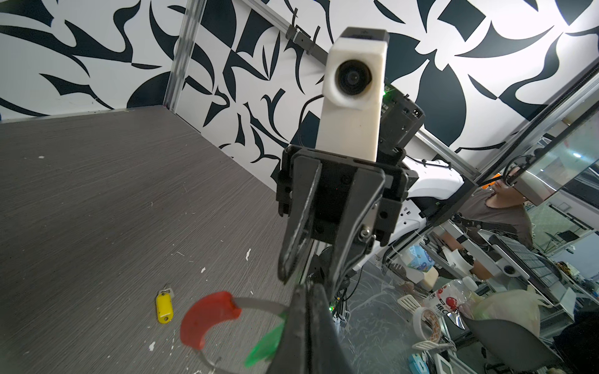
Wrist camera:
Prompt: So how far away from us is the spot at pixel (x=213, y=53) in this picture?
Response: ~729 millimetres

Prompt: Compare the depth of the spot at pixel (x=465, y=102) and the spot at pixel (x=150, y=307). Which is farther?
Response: the spot at pixel (x=465, y=102)

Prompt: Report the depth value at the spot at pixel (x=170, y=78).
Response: ~768 millimetres

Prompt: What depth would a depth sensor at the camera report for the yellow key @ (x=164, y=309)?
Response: ~356 millimetres

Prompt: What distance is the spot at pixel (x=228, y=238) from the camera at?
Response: ~532 millimetres

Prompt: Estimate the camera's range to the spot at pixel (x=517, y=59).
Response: ~541 millimetres

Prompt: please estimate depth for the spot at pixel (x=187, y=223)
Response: ~498 millimetres

